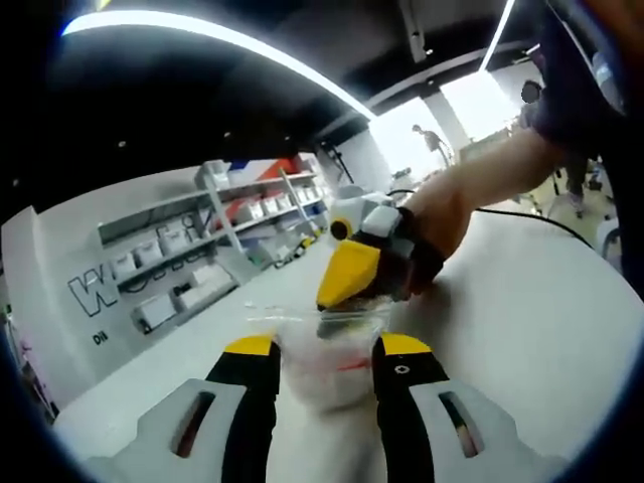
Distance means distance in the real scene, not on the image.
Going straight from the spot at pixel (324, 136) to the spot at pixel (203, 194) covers 3.98 metres.
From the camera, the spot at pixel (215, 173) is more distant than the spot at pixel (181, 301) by 0.60 metres.
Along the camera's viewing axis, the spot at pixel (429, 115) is 4.16 metres out.
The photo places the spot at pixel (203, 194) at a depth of 2.15 metres.
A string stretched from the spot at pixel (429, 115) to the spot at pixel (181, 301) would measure 6.05 metres.
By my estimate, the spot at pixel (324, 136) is 5.14 metres from the camera.
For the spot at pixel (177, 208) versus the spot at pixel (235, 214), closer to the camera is the spot at pixel (177, 208).
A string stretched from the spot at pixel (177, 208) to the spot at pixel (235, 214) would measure 0.88 metres.
